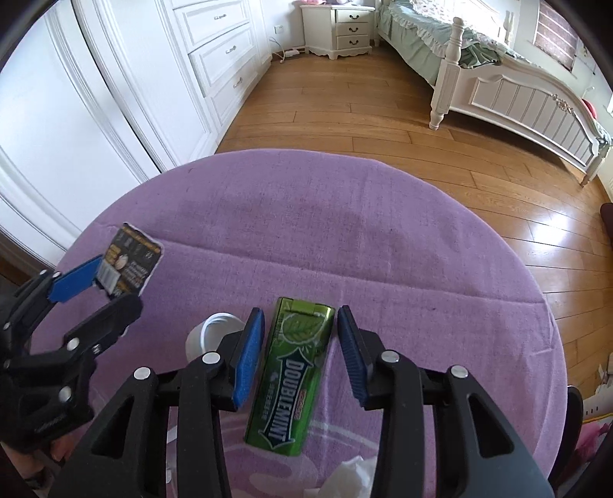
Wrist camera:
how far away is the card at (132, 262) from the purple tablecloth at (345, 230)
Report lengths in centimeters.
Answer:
13.0
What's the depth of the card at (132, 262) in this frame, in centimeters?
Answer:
11.2
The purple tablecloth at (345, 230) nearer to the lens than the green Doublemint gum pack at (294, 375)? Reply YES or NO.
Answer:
NO
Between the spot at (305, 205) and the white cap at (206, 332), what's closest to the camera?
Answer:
white cap at (206, 332)
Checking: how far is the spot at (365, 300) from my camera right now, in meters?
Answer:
0.124
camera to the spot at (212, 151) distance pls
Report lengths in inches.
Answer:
40.5
